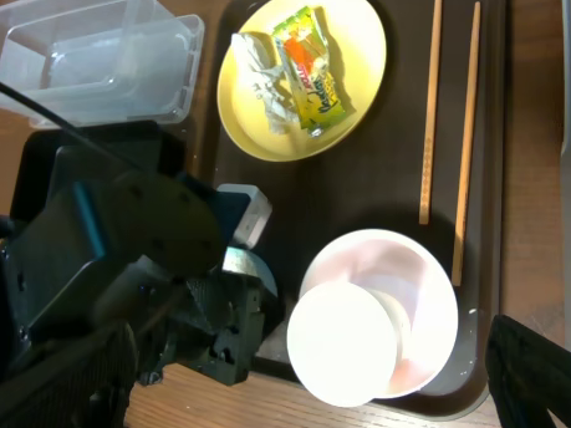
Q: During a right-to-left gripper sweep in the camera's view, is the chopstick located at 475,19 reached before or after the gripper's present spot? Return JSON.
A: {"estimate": "before"}
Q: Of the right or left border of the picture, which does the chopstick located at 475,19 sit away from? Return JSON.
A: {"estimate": "left"}
